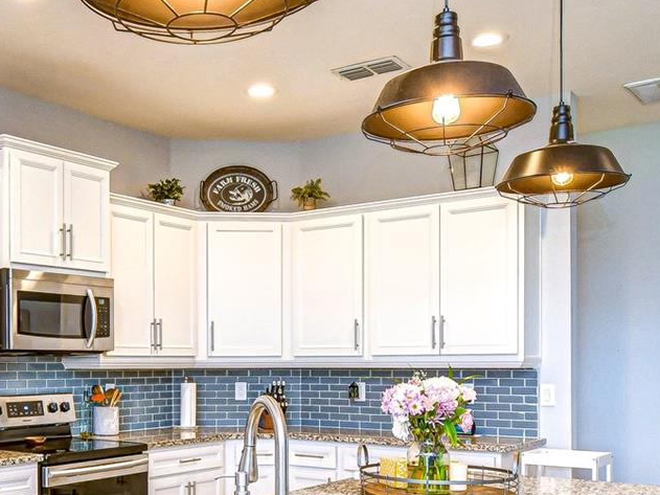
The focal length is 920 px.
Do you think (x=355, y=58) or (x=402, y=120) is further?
(x=355, y=58)

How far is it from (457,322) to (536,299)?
430 millimetres

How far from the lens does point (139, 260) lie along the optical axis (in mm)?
5094

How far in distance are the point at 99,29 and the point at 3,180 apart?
0.82m

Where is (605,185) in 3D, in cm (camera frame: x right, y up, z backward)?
(84, 18, -321)

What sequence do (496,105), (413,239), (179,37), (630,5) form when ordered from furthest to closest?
(413,239) → (630,5) → (496,105) → (179,37)

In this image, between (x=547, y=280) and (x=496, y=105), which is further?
(x=547, y=280)

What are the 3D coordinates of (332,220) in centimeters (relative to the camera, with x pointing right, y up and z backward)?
(-1, 15, -568)

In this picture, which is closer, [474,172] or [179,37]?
[179,37]

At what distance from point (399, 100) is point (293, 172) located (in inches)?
162

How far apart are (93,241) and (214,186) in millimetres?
1432

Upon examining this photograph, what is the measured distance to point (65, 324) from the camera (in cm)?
437

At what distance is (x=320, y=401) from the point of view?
235 inches

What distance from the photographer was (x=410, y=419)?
3.03m

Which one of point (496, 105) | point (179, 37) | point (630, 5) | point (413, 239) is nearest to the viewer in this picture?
point (179, 37)

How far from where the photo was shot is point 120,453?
169 inches

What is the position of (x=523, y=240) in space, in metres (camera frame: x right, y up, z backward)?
(0.98, 0.02, -5.18)

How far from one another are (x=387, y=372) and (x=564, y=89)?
1.86 metres

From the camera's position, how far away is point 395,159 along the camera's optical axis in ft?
19.5

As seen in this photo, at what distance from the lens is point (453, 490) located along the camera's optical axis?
304 centimetres

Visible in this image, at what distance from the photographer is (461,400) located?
2997 mm

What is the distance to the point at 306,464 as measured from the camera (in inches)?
206

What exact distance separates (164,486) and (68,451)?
2.66 feet
